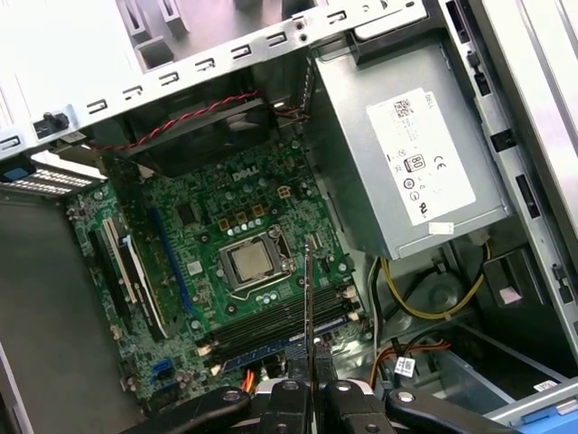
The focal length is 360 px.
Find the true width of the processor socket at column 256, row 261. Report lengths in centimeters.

roughly 6.6 cm

